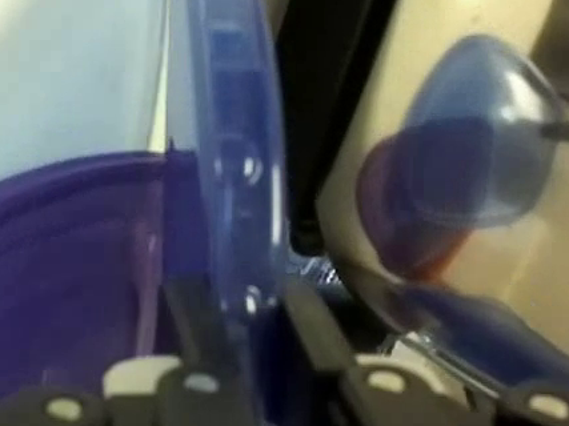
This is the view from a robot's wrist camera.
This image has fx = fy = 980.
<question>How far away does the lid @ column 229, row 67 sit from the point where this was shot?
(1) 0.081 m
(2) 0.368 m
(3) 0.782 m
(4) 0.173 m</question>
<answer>(4)</answer>
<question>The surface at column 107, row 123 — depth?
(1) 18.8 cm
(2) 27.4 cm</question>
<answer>(2)</answer>
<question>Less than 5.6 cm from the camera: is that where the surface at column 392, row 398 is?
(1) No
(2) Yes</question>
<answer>(1)</answer>
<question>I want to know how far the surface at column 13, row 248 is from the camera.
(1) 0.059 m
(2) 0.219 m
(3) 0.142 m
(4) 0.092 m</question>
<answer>(2)</answer>
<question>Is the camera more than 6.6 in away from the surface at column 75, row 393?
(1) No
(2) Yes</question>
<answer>(1)</answer>
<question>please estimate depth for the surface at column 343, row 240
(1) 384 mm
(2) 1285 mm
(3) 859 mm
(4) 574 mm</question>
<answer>(1)</answer>
